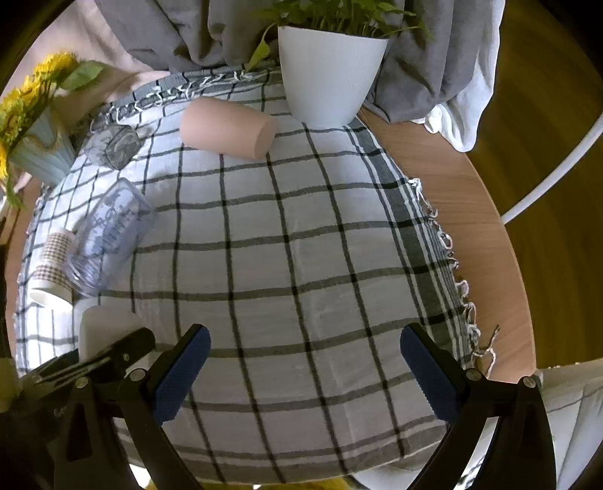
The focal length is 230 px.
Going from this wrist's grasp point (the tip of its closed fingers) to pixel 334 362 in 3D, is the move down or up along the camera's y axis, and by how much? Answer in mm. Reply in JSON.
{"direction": "down", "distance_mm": 54}

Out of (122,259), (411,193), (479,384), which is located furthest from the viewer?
(411,193)

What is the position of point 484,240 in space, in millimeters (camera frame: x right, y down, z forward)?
(250, -25, 252)

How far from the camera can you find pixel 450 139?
0.318 meters

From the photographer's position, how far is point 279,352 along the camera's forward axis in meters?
0.189

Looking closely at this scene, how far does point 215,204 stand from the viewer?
0.240 metres

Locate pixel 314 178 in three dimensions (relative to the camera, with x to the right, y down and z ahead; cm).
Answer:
(1.1, -9.3, 25.9)

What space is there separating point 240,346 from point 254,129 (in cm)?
21.9

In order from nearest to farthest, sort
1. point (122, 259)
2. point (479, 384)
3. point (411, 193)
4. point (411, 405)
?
point (479, 384)
point (411, 405)
point (122, 259)
point (411, 193)

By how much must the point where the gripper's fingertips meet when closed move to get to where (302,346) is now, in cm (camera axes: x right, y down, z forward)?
(-0.3, 4.0, 6.3)

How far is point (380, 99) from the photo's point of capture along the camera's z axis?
0.308 m

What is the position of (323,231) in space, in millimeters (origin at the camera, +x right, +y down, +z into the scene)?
(19, -27, 234)

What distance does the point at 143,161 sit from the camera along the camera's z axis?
0.861 ft

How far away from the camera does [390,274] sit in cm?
22.0

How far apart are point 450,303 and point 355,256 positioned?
119mm

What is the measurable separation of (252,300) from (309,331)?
5.9cm

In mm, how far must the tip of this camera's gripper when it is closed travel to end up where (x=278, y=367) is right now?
83

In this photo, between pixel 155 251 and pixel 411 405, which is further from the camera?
pixel 155 251

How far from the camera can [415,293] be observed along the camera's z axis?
0.706ft

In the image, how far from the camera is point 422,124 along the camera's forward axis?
0.336 meters

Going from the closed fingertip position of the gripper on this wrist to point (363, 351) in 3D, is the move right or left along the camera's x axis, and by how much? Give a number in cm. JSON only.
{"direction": "right", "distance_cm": 5.2}

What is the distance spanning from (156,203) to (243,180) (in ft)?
0.371

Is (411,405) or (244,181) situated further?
(244,181)

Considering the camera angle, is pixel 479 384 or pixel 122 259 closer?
pixel 479 384

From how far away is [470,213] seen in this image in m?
0.267

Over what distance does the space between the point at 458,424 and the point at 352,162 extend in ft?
0.934

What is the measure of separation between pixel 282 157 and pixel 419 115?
247 millimetres
